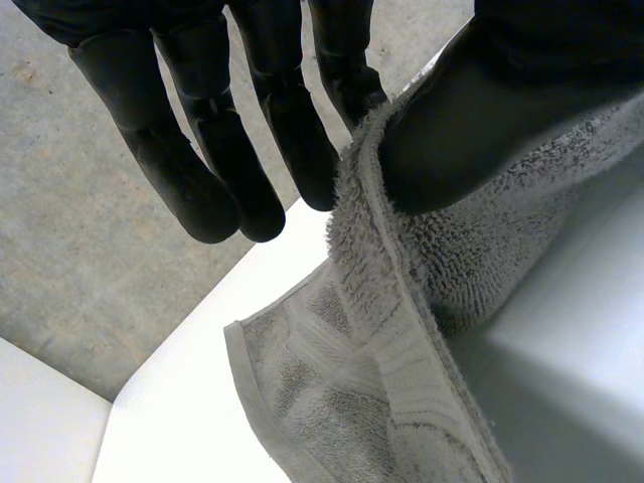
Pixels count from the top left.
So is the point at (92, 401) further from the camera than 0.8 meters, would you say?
No
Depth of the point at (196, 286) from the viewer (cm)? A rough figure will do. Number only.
69
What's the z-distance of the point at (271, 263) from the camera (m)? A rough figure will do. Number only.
0.59
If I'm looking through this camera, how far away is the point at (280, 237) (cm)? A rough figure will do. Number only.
64
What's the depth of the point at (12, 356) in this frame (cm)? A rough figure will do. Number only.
58
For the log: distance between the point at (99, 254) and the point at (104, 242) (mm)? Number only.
21
